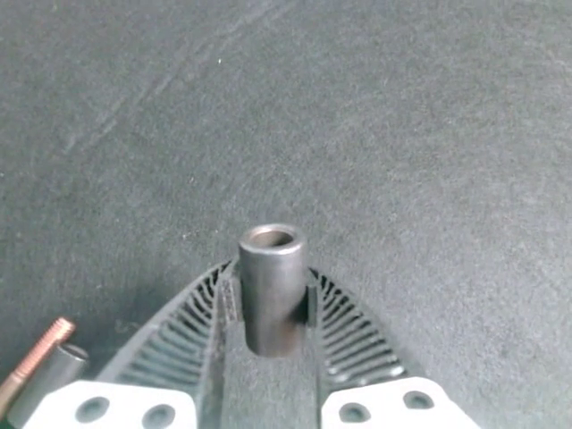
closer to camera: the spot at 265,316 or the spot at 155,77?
the spot at 265,316
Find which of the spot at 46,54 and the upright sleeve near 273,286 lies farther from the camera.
the spot at 46,54
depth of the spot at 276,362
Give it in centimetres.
19 centimeters
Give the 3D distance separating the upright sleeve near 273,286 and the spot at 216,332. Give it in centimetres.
2 centimeters
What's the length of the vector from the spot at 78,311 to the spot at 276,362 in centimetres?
10 centimeters
